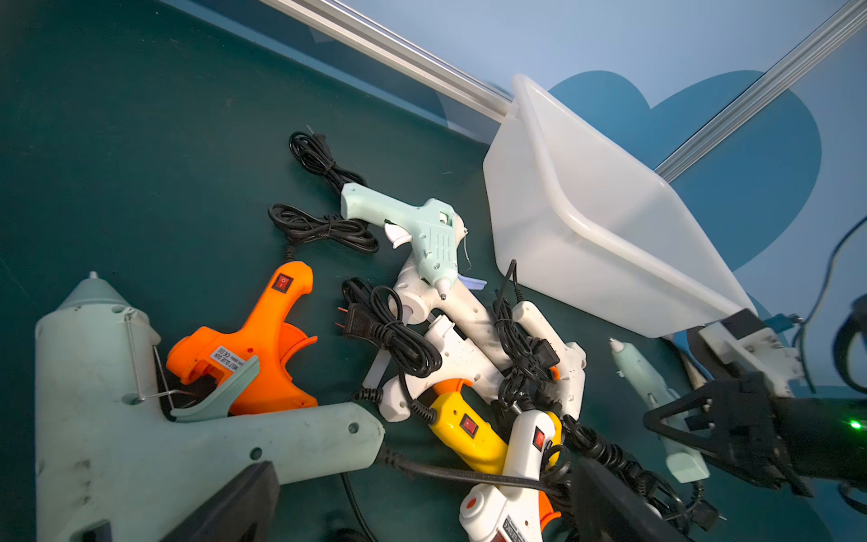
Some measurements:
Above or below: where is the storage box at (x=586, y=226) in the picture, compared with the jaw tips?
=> above
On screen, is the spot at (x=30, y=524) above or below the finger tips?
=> below
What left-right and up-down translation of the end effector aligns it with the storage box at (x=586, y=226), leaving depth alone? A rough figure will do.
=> right 141 millimetres / up 10 millimetres
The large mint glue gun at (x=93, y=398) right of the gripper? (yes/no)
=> no
